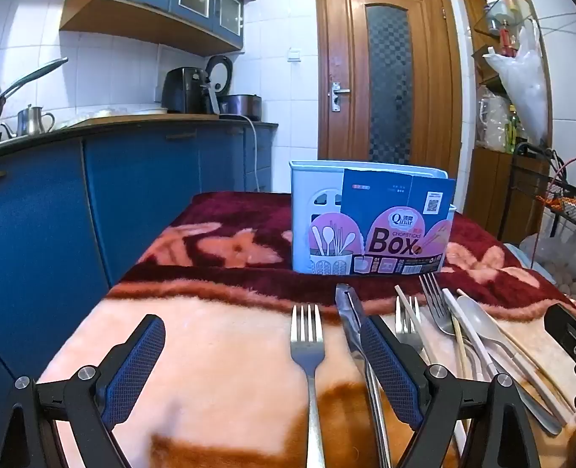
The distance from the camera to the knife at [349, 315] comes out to 19.7 centimeters.
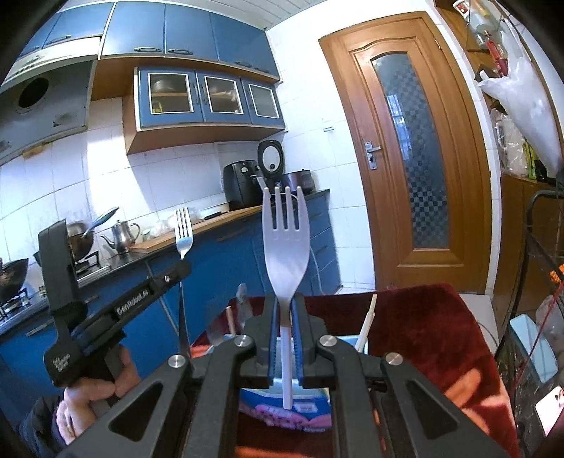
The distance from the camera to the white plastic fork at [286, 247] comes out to 12.4 centimeters.
